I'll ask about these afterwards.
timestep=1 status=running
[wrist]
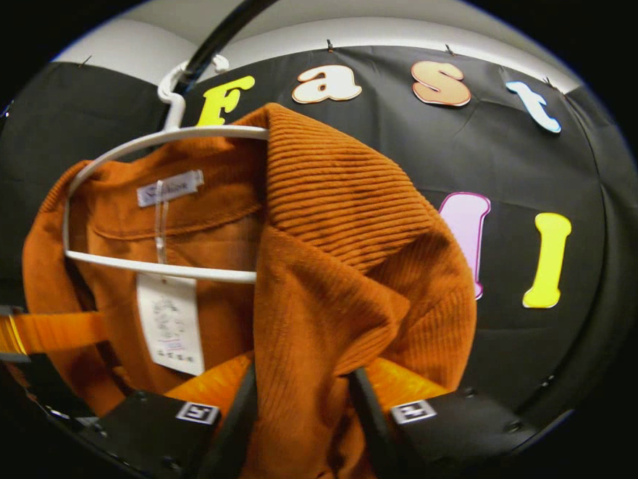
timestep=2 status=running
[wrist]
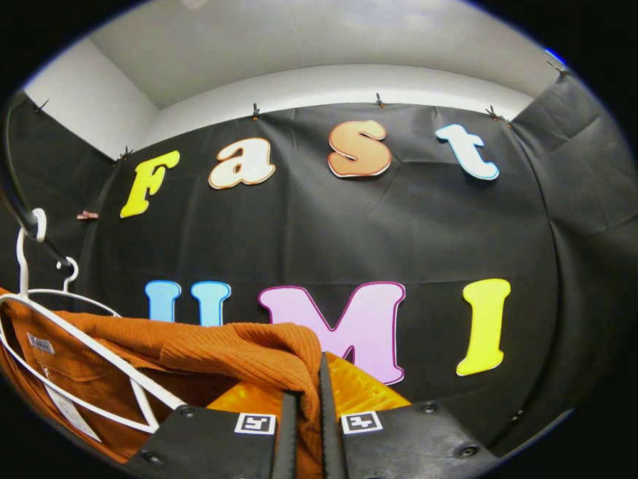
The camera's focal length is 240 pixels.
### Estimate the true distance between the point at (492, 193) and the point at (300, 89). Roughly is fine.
156 cm

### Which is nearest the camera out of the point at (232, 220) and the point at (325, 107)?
The point at (232, 220)

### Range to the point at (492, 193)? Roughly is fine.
56 cm

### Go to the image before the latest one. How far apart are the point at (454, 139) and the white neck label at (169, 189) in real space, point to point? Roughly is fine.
66 cm

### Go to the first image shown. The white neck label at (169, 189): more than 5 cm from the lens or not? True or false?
True

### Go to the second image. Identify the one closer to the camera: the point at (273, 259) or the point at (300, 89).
The point at (273, 259)

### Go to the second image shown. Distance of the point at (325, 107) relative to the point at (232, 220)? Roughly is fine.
62 cm

